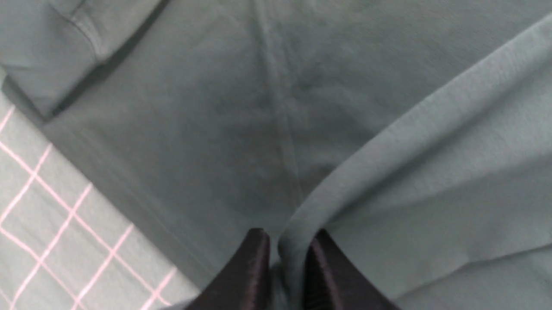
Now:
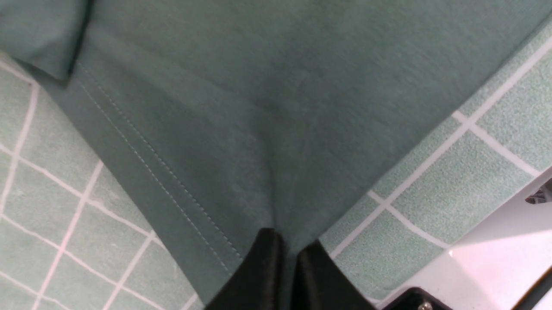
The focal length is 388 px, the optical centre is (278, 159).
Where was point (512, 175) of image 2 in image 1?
out of view
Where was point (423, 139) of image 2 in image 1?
out of view
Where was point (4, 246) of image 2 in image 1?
out of view
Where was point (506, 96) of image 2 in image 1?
out of view
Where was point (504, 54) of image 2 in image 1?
out of view
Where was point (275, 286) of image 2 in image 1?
on the gripper
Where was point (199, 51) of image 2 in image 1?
out of view
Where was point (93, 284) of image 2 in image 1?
out of view
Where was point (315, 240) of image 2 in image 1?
on the gripper
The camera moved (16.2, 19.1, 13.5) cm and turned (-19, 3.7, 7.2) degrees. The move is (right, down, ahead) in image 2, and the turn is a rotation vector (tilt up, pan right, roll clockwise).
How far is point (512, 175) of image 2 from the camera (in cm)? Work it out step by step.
In image 1: out of view, so can't triangulate
Depth by eye ≈ 15.6 cm
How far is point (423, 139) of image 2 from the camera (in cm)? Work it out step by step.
In image 1: out of view, so can't triangulate
Depth by eye ≈ 15.8 cm
